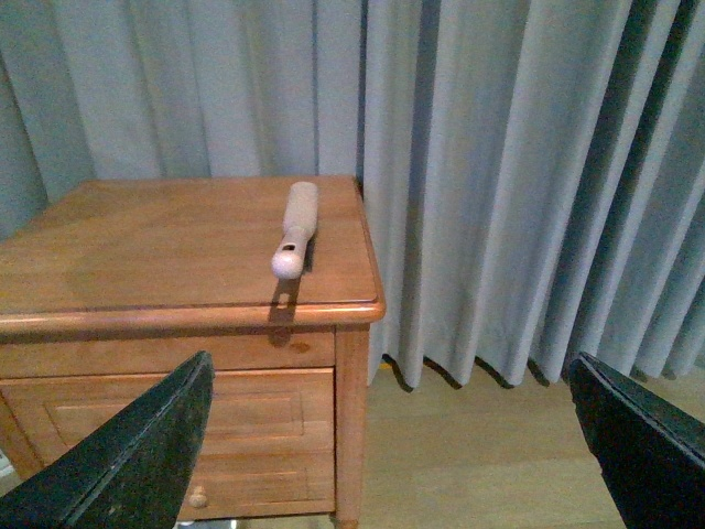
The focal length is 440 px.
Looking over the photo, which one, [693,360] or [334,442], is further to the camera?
[693,360]

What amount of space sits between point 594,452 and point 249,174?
76.1cm

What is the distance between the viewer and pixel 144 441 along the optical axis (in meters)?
0.07

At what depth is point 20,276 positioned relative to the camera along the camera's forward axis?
1.636 feet

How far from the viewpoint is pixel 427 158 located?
0.73 metres

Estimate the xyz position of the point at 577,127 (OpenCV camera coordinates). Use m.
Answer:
(0.373, -0.235, 0.720)

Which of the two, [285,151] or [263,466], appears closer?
[263,466]

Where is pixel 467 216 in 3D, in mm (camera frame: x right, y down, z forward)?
(220, -101, 835)

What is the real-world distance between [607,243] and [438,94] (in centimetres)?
46.4

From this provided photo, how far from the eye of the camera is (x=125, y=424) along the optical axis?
7.4 centimetres

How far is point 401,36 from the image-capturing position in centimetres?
65.4

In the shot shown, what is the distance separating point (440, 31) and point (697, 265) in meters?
0.71

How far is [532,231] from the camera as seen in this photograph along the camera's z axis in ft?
2.80

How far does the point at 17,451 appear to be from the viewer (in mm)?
541

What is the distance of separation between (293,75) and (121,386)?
529 millimetres

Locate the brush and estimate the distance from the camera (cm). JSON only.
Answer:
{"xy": [297, 226], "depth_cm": 44.4}

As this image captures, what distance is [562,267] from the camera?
2.945 ft
